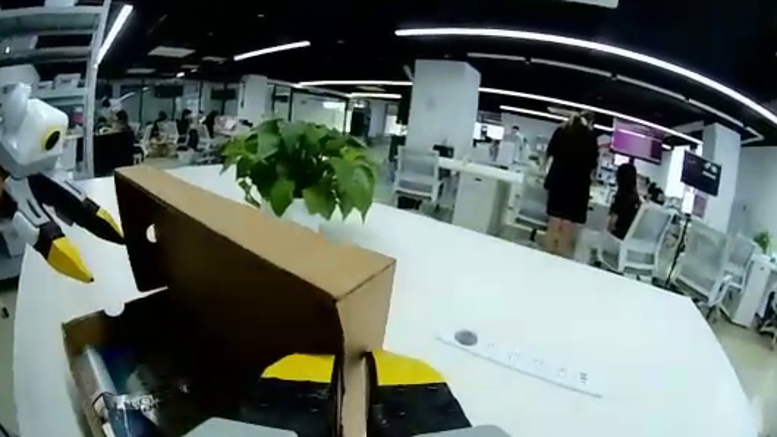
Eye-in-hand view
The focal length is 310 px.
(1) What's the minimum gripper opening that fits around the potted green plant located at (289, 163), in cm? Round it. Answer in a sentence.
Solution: The breadth of the potted green plant located at (289, 163) is about 17 cm.
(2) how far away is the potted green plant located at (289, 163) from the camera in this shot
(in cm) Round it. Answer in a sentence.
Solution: From the viewpoint of this photo, the potted green plant located at (289, 163) is 62 cm away.
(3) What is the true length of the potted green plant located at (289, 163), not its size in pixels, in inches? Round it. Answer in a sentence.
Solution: The true length of the potted green plant located at (289, 163), not its pixel size, is 14 in.
